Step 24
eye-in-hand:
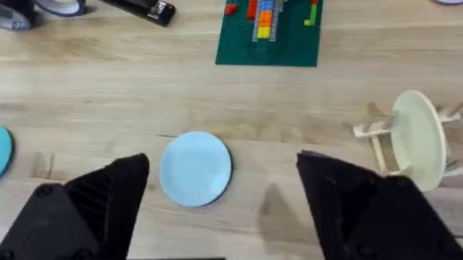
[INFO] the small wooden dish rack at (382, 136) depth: 44.3cm
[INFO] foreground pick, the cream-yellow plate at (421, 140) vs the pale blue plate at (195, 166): The cream-yellow plate
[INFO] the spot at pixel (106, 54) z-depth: 59.9cm
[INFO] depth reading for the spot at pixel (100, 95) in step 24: 57.7cm
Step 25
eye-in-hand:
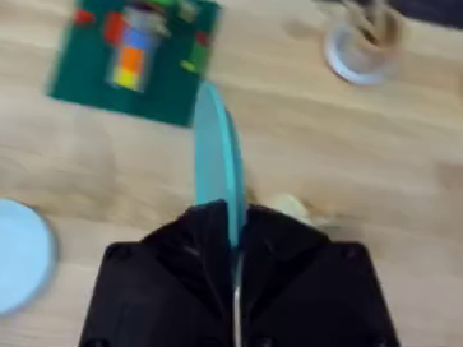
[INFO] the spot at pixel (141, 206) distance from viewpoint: 49.9cm
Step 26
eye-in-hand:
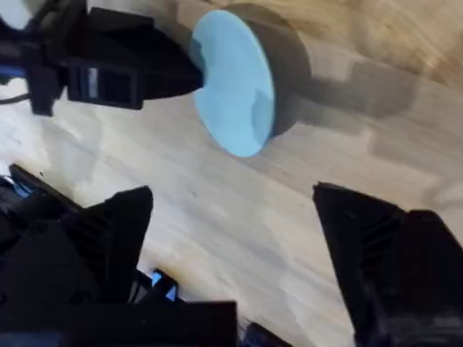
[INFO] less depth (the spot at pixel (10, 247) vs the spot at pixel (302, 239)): The spot at pixel (302, 239)
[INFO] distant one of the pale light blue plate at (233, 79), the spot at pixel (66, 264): The pale light blue plate at (233, 79)
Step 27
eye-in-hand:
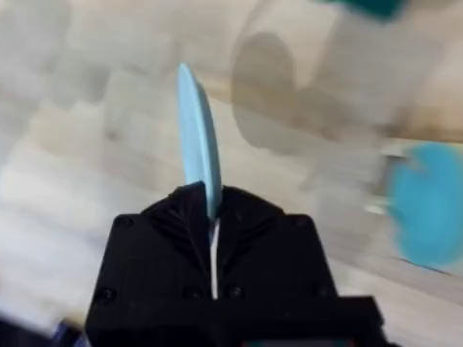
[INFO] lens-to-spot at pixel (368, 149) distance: 38.6cm
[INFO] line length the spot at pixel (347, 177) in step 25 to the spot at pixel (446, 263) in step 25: 15.2cm
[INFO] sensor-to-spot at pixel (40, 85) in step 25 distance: 51.0cm
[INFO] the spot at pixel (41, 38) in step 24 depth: 65.2cm
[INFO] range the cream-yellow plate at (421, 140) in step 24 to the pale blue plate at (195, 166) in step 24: 29.4cm
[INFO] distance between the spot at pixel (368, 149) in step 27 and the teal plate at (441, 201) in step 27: 9.9cm
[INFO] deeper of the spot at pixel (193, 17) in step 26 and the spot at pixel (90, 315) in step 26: The spot at pixel (193, 17) in step 26
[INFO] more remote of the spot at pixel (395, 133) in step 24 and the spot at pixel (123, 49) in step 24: The spot at pixel (123, 49) in step 24
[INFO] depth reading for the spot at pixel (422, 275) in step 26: 11.6cm
